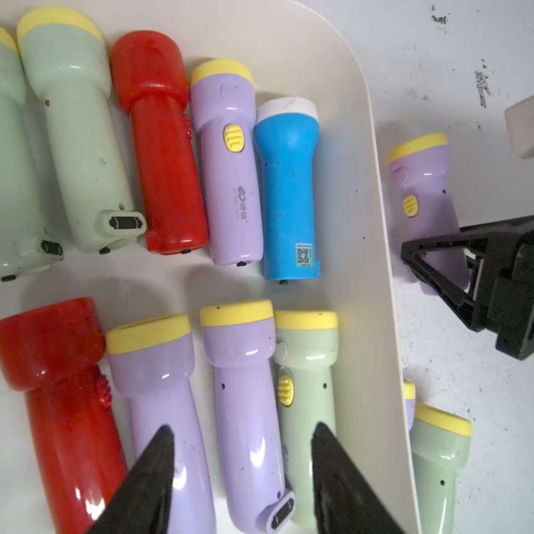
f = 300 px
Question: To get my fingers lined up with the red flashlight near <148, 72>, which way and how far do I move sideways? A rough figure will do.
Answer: left 5 cm

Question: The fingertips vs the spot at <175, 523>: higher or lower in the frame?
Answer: higher

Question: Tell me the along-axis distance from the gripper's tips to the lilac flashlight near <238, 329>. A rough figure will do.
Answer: roughly 7 cm

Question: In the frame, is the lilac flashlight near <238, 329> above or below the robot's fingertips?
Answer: above

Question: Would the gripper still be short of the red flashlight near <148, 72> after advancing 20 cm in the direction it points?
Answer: no

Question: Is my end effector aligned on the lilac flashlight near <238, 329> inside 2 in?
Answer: yes

